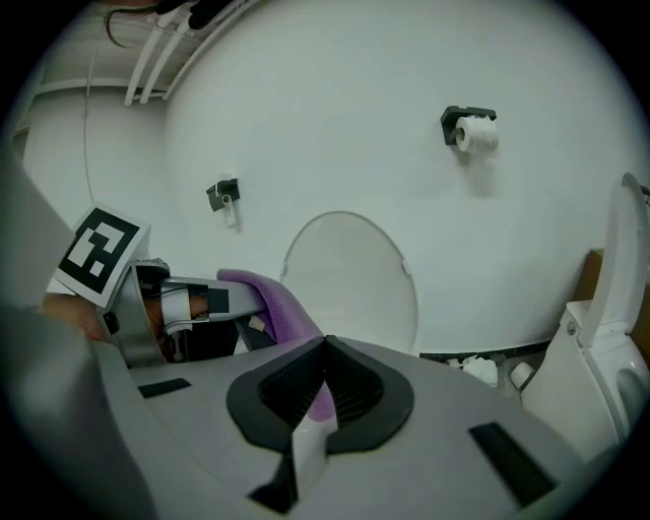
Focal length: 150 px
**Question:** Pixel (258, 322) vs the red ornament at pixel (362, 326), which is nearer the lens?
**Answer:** Can't see any red ornament

